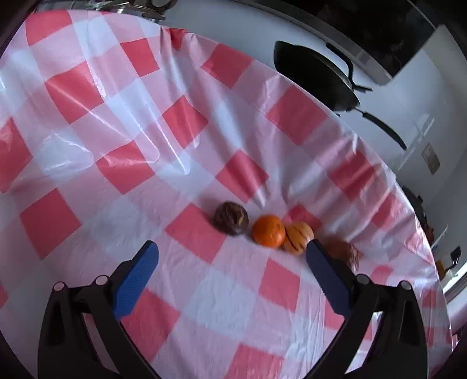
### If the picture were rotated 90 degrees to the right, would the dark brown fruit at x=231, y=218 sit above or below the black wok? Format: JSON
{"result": "above"}

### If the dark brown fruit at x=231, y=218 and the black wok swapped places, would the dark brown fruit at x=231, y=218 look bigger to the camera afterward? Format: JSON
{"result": "no"}

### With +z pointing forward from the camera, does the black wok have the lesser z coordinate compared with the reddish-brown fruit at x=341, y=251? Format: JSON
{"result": "no"}

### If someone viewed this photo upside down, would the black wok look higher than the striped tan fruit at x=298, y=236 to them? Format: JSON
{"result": "no"}

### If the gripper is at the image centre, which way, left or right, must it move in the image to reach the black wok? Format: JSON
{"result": "right"}

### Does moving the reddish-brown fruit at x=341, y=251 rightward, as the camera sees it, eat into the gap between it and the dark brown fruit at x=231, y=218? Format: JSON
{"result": "no"}

